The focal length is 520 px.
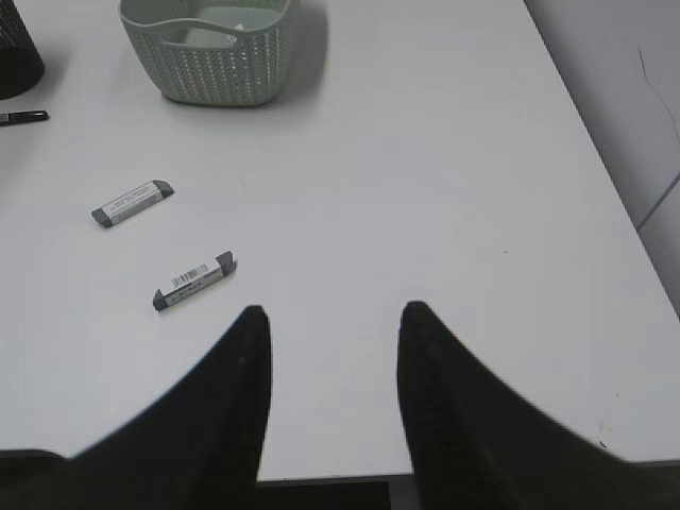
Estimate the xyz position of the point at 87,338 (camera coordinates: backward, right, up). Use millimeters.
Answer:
(-361, -175, -71)

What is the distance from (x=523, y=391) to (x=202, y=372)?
0.30 metres

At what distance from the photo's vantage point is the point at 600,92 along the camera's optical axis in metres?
0.51

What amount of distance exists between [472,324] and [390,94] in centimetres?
26.1

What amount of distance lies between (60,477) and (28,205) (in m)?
0.43

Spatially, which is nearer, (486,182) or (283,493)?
(283,493)

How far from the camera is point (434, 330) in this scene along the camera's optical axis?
102mm

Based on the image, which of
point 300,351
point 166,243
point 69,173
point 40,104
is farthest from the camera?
point 40,104

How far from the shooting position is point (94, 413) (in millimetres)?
331

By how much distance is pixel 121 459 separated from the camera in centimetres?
6.5

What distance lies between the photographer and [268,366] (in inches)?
4.41

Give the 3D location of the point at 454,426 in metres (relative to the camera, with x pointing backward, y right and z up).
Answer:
(-0.076, 0.016, -0.028)

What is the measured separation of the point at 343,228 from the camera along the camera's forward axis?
16.64 inches

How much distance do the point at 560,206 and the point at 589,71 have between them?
17.4 centimetres

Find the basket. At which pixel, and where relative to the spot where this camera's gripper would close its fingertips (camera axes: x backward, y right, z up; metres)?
(207,48), offset (-0.320, -0.112, 0.183)

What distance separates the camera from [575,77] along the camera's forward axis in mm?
553

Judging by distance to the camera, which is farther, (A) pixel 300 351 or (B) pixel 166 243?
(B) pixel 166 243

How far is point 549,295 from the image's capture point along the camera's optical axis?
39.0 centimetres
